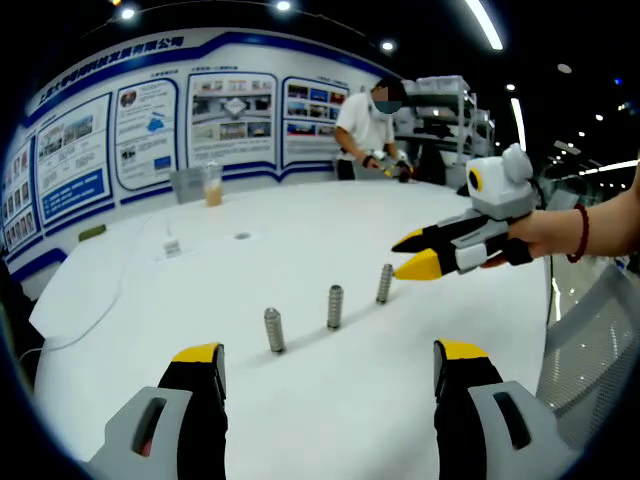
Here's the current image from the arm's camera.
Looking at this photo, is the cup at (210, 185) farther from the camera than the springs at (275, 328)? yes
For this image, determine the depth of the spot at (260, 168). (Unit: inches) 82.9 inches
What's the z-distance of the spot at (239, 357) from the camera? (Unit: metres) 0.188 metres
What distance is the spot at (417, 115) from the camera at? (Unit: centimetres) 300.6 centimetres
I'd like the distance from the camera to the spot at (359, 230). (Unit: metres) 0.529 metres
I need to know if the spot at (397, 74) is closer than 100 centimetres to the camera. no
